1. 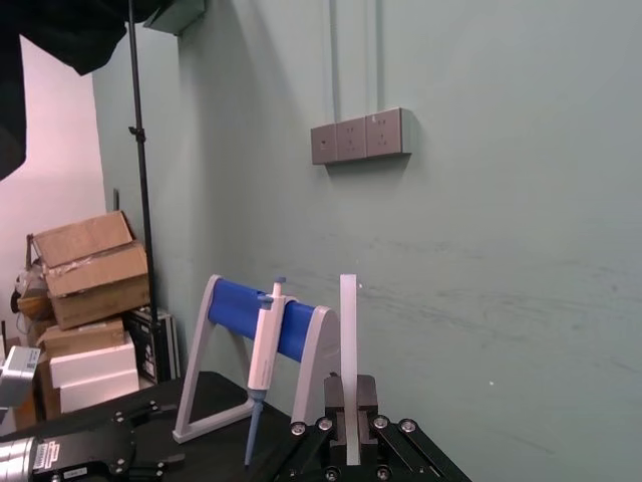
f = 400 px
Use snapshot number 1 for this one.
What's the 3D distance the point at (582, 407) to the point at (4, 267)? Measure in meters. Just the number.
2.698

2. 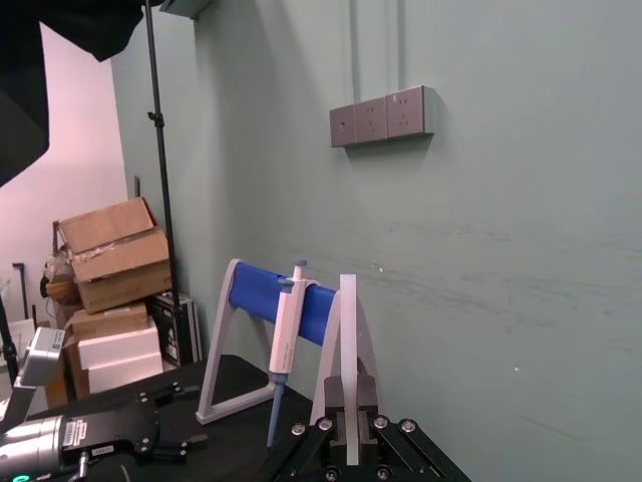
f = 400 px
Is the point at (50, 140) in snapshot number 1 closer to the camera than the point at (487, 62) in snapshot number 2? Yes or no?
no

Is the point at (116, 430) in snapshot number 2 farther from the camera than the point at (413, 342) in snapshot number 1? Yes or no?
no

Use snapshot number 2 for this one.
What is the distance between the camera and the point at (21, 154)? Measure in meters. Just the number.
1.087

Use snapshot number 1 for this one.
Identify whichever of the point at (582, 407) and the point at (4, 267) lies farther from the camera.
point at (4, 267)

